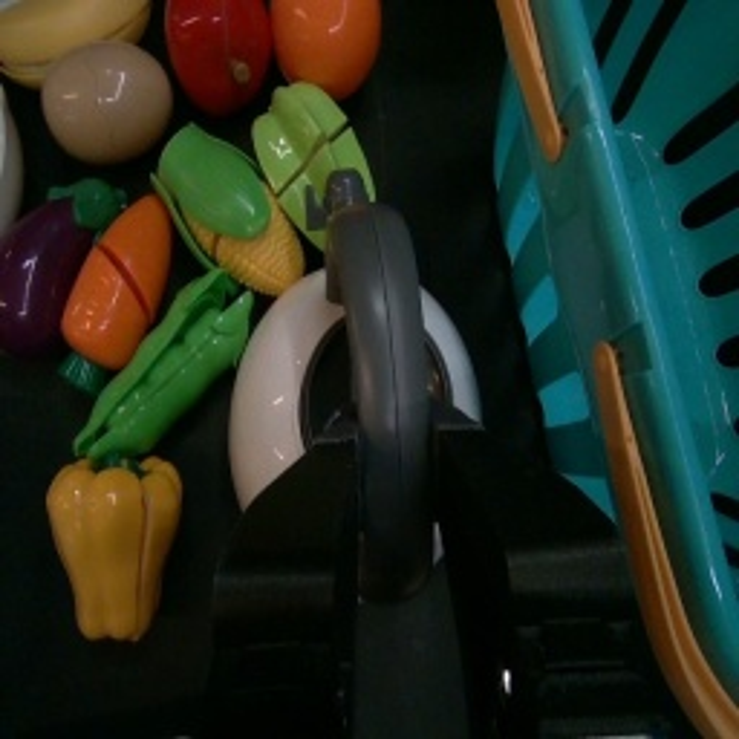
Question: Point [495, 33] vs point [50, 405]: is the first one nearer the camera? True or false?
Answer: false

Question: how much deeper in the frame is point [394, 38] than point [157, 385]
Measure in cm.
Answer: 7.4 centimetres

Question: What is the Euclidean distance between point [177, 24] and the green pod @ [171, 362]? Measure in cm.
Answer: 12.2 centimetres

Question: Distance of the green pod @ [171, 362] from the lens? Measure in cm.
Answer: 20.0 centimetres

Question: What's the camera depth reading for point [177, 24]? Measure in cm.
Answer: 21.5 centimetres

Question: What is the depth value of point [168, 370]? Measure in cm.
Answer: 19.9 centimetres

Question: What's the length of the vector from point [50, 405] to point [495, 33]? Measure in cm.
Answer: 29.3 centimetres

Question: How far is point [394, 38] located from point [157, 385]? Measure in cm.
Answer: 20.2 centimetres

